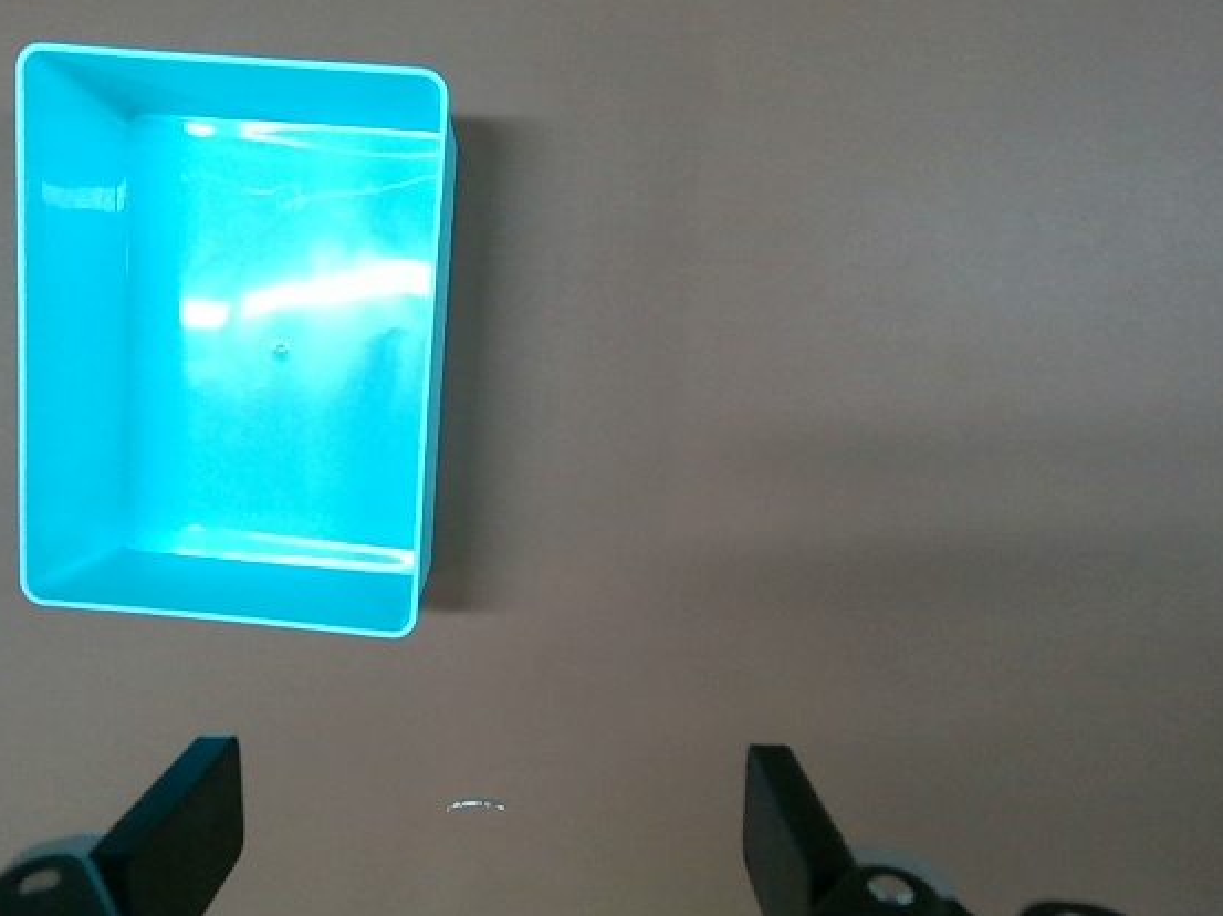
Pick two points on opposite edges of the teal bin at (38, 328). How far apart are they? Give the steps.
Real size ≈ 32.4 cm
Edges: (203, 618), (240, 58)
Size in the image = √((240 − 203)² + (618 − 58)²) = 561 px
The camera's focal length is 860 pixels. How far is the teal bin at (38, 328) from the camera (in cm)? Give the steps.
Distance = focal length × real size / size in the image = 860 × 32.4 / 561 = 49.7 cm
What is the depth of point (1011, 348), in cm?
57.0
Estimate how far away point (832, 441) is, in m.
0.583
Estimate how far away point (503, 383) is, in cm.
58.5
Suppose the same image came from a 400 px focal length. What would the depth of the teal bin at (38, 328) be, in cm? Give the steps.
Distance = focal length × real size / size in the image = 400 × 32.4 / 561 = 23.1 cm
